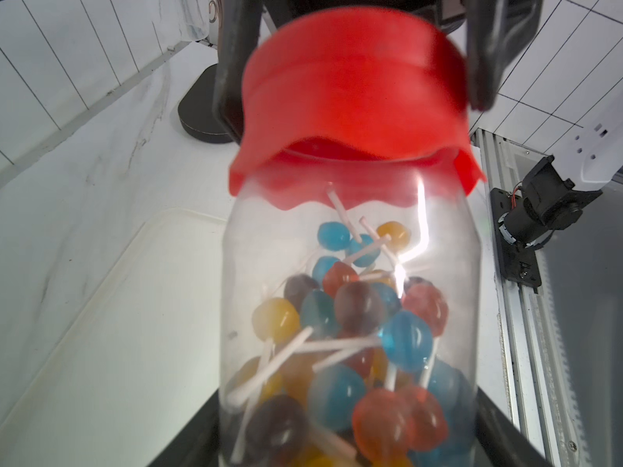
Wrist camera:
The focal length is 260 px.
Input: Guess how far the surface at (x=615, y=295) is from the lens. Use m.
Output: 0.410m
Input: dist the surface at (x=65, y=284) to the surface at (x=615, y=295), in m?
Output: 0.824m
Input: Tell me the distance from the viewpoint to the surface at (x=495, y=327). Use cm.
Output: 35.7cm
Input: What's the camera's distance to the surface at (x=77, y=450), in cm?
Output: 25.5cm
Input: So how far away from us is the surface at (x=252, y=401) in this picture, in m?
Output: 0.064m
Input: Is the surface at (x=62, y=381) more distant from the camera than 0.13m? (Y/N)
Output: Y
